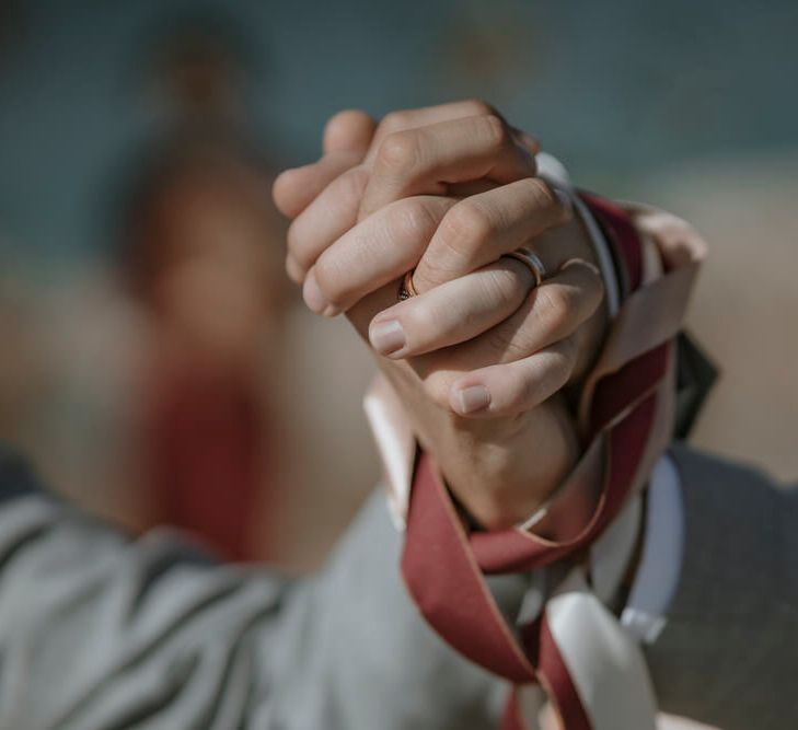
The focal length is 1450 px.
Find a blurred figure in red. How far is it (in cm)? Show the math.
Position in the image: (208, 304)
Edges: (195, 33), (226, 554)
Size in the image = sqrt((226 - 195)^2 + (554 - 33)^2) = 522 px
Physical size: about 115.0 cm
Distance from the camera = focal length * physical size / size in the image = 1450 * 115.0 / 522 = 319.4 cm
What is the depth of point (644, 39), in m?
2.841
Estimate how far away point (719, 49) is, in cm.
279.7
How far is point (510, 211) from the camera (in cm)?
79.5
